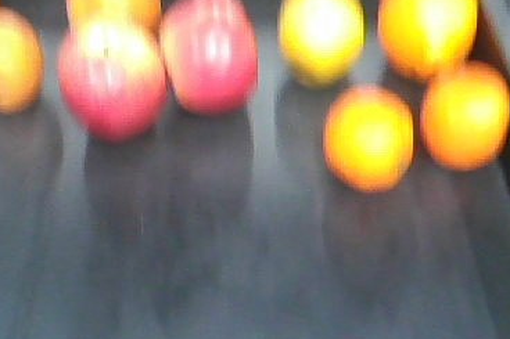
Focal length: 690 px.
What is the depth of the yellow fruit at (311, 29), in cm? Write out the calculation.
Actual size ≈ 8.0 cm
Edge pixels: (279, 29), (363, 29)
Size in pixels = 363 − 279 = 84 px
Depth = focal length × actual size / size in pixels = 690 × 8.0 / 84 = 65.7 cm
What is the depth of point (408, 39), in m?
0.650
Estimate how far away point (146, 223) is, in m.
0.581
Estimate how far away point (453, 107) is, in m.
0.576
